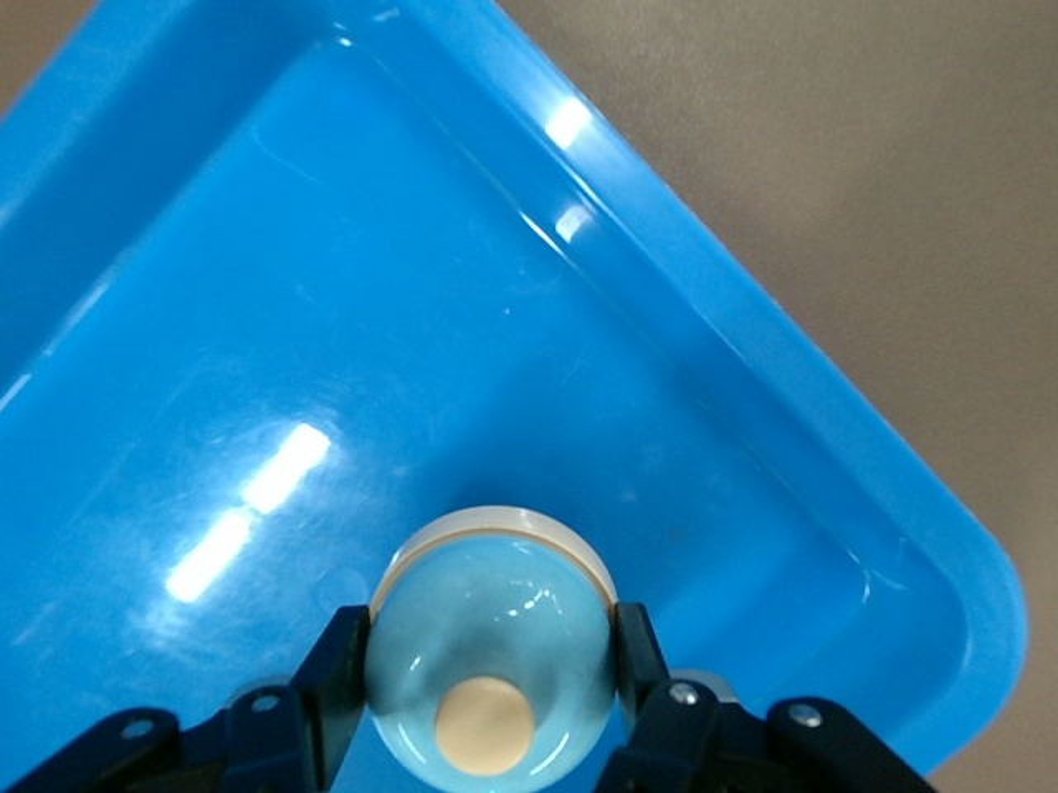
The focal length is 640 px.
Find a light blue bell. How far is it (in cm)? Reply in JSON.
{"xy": [491, 653], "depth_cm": 13.0}
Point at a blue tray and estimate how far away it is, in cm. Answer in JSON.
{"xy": [794, 380], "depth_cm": 14.8}
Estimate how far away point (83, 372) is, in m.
0.176
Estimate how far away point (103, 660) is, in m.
0.188
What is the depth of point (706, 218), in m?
0.174
